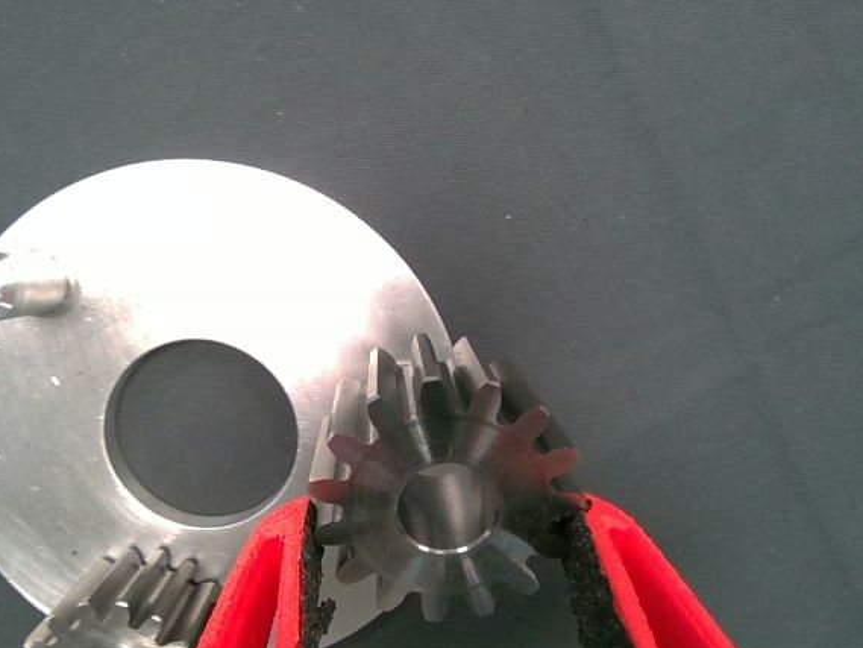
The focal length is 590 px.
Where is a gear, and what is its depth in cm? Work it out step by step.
Location: (431, 484)
Opposite edges: (335, 402), (529, 569)
Size in the image = sqrt((529 - 335)^2 + (569 - 402)^2) = 256 px
Actual size: about 4.1 cm
Distance = focal length * actual size / size in the image = 590 * 4.1 / 256 = 9.4 cm
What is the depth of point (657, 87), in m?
0.15
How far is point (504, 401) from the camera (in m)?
0.09
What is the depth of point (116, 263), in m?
0.15
